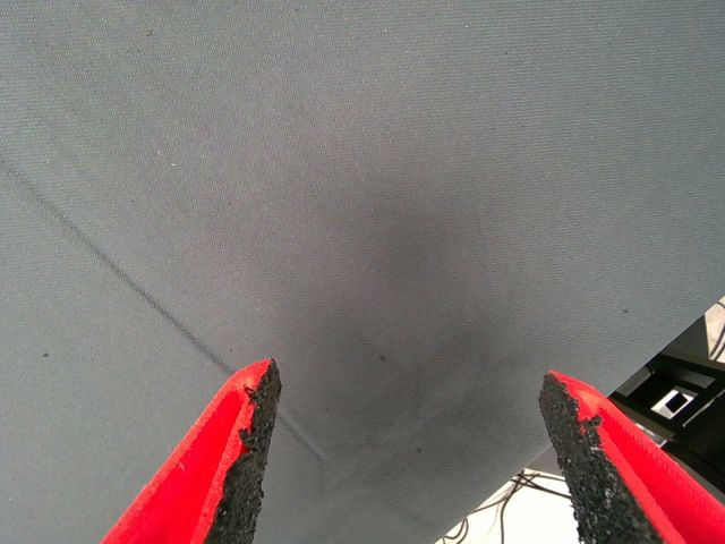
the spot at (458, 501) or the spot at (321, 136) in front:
The spot at (321, 136).
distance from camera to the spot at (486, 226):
173 millimetres.
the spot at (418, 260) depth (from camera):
172 millimetres.
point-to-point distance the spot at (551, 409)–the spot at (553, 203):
101 millimetres.
